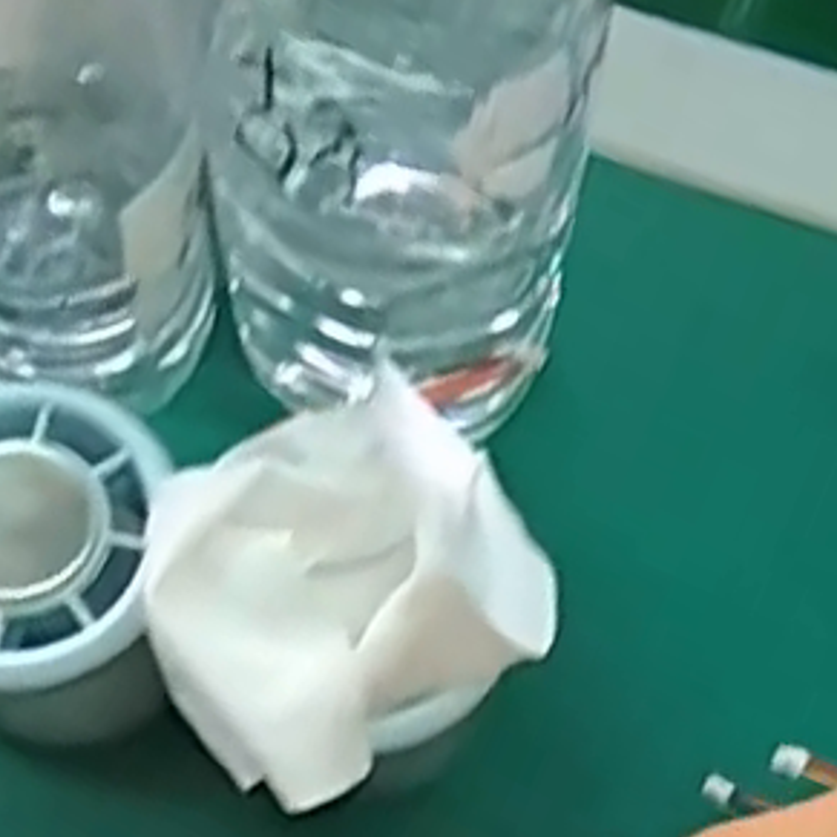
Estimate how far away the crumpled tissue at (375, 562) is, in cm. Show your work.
Edges: (168, 692), (503, 487)
Real size ≈ 6.4 cm
Size in pixels = √((503 − 168)² + (692 − 487)²) = 393 px
Focal length ≈ 1610 px
Distance = focal length × real size ÷ size in pixels = 1610 × 6.4 ÷ 393 = 26.2 cm
